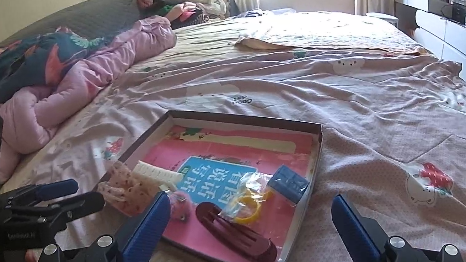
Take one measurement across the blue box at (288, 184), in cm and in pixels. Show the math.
True size ≈ 3.2 cm
Opposite edges: (281, 194), (297, 173)
Size in pixels = sqrt((297 - 281)^2 + (194 - 173)^2) = 26 px
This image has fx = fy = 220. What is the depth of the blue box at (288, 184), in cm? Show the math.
Depth = focal length * true size / size in pixels = 220 * 3.2 / 26 = 27.1 cm
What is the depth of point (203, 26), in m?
1.53
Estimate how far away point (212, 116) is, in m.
0.39
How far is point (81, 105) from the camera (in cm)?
68.7
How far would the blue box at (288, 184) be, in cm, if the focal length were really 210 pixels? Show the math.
Depth = focal length * true size / size in pixels = 210 * 3.2 / 26 = 25.8 cm
